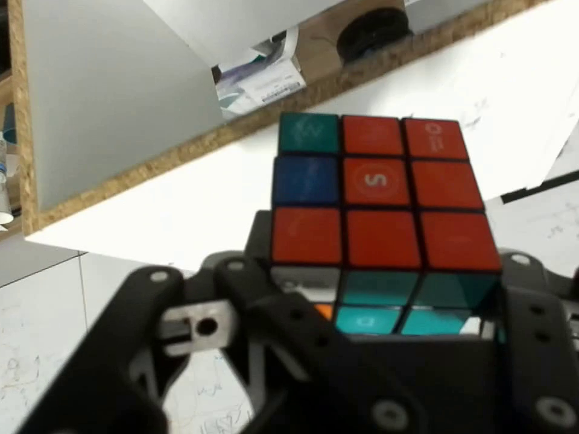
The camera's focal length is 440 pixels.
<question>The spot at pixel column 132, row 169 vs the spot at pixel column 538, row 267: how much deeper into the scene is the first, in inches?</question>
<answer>4.2 inches.</answer>
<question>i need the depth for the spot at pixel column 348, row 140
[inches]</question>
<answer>5.9 inches.</answer>
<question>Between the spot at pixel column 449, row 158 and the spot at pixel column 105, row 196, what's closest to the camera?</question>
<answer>The spot at pixel column 449, row 158.</answer>
